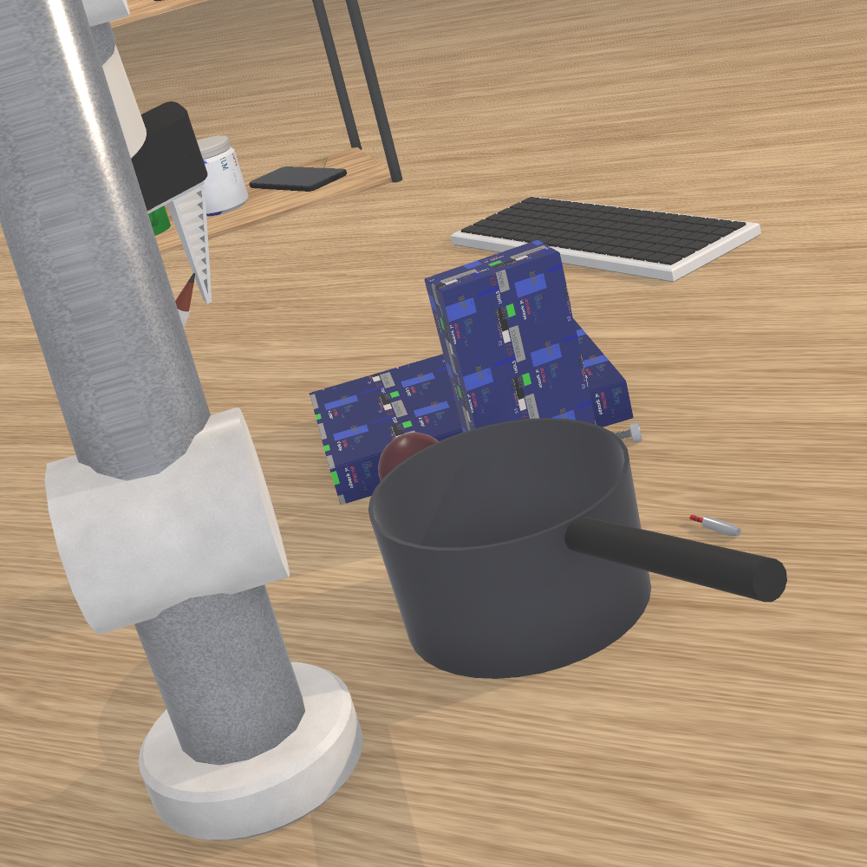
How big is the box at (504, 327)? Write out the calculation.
Actual size ≈ 11.9 cm
Opposite edges: (490, 256), (524, 419)
Apparent size = sqrt((524 - 490)^2 + (419 - 256)^2) = 167 px
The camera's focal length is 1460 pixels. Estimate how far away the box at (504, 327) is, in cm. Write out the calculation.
Depth = focal length * actual size / apparent size = 1460 * 11.9 / 167 = 104.0 cm
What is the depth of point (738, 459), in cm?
108.3
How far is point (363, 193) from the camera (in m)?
2.022
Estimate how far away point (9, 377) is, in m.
1.666
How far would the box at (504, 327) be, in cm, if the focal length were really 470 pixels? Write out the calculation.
Depth = focal length * actual size / apparent size = 470 * 11.9 / 167 = 33.5 cm
